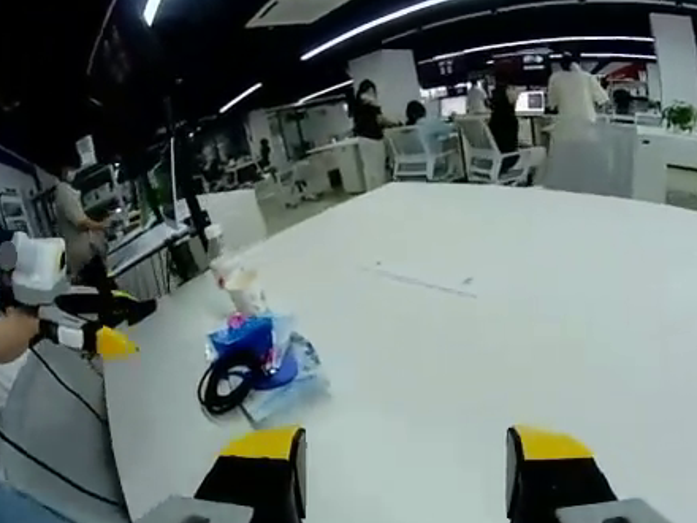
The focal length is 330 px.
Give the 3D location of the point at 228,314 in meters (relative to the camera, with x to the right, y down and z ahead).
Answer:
(-0.247, 0.104, 0.647)

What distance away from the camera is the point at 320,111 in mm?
5350

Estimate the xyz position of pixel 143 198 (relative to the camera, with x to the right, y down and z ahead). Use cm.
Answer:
(-109.9, -34.0, 151.3)

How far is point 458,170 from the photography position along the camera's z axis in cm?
318.9

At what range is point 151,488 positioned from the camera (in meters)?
0.284

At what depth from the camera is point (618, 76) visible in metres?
3.537

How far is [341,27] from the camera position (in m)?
3.994

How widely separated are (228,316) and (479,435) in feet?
1.721

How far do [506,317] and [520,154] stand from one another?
8.185 feet

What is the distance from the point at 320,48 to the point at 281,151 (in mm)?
1819

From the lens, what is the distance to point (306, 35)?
4126mm

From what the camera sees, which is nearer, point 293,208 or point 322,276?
point 322,276

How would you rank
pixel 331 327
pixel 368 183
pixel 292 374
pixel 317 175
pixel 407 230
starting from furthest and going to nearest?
pixel 317 175
pixel 368 183
pixel 407 230
pixel 331 327
pixel 292 374

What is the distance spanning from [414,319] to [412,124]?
3039 mm

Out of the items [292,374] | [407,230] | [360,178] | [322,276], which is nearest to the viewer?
[292,374]

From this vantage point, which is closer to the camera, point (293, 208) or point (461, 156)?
point (461, 156)

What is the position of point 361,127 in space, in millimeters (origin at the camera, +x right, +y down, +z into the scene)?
(121, -1581, 3731)

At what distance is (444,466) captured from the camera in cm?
25.1

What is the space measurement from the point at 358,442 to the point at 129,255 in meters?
0.838

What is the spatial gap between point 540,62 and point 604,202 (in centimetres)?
276.5

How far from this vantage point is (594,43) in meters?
3.567

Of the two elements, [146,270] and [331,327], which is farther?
[146,270]

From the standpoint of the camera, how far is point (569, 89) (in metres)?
1.875
